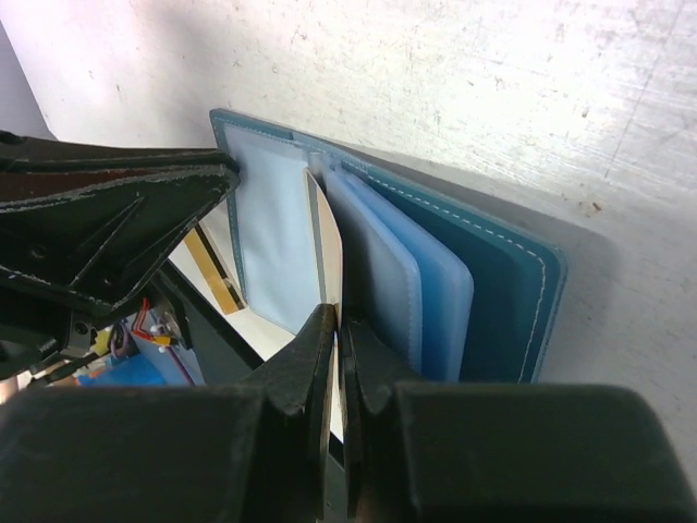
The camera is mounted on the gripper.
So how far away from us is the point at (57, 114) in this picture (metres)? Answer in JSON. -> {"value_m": 0.47}
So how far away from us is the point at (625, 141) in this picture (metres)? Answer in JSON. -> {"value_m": 0.07}
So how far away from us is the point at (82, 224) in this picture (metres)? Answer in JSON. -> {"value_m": 0.17}
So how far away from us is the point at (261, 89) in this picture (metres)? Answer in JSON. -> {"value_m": 0.15}
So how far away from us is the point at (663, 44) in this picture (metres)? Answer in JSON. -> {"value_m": 0.07}
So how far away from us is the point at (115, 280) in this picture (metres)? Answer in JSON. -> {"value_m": 0.18}
